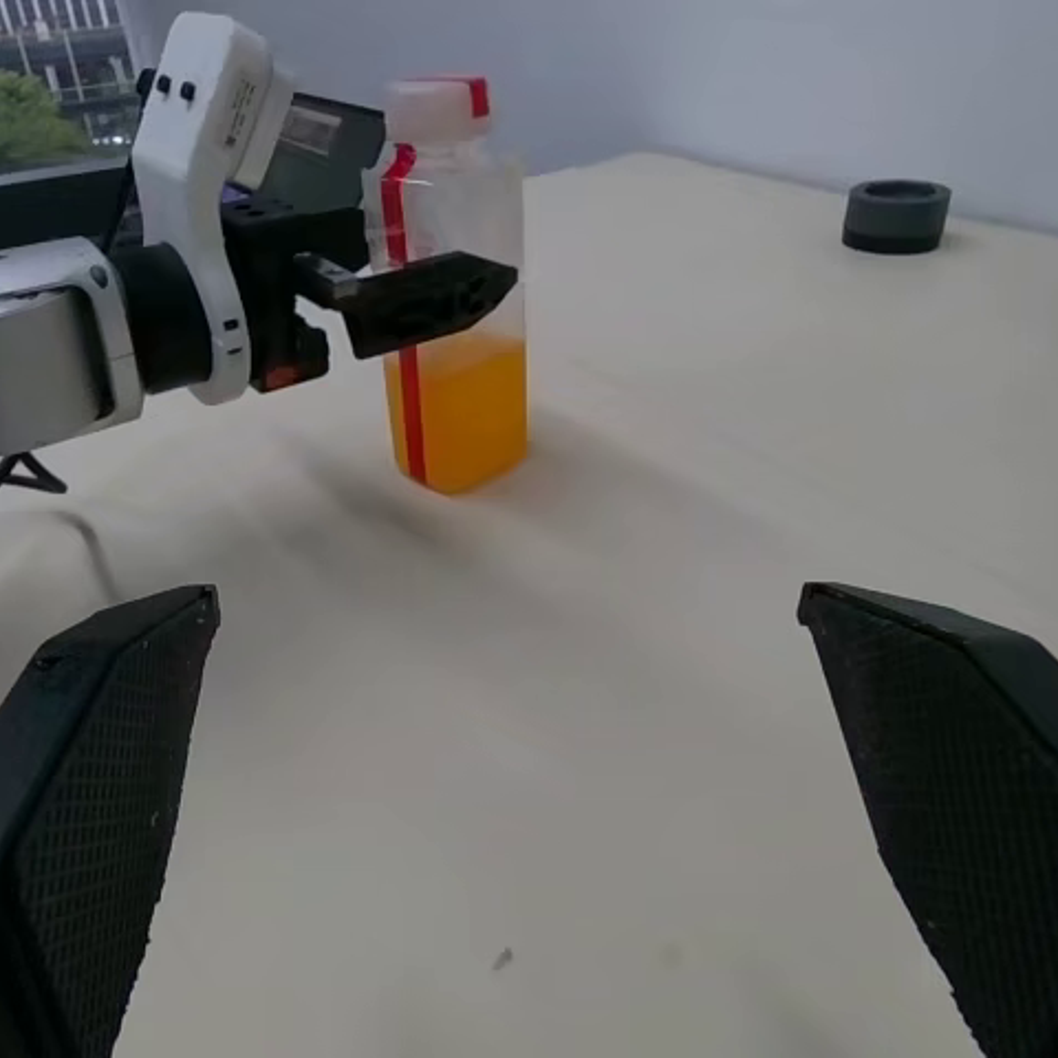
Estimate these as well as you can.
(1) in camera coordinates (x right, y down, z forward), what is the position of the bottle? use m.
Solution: (0.008, -0.114, 0.297)
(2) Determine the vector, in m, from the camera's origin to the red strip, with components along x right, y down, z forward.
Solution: (-0.009, -0.119, 0.299)
